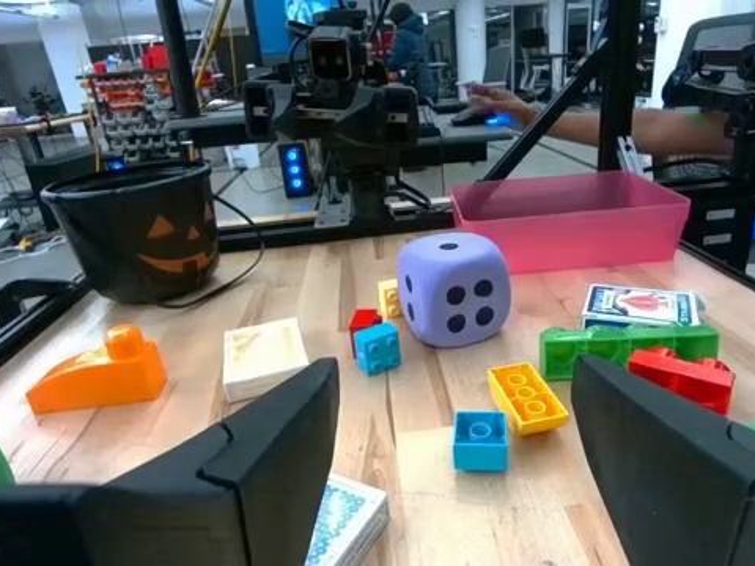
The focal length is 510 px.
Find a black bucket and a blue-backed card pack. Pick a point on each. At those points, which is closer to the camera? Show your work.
Black bucket: at (134, 213), depth ≈ 51.3 cm
Blue-backed card pack: at (620, 307), depth ≈ 43.5 cm
Comparison: 43.5 < 51.3
Closer to the camera: blue-backed card pack
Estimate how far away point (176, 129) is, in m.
1.183
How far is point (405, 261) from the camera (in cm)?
44.7
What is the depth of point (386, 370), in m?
0.414
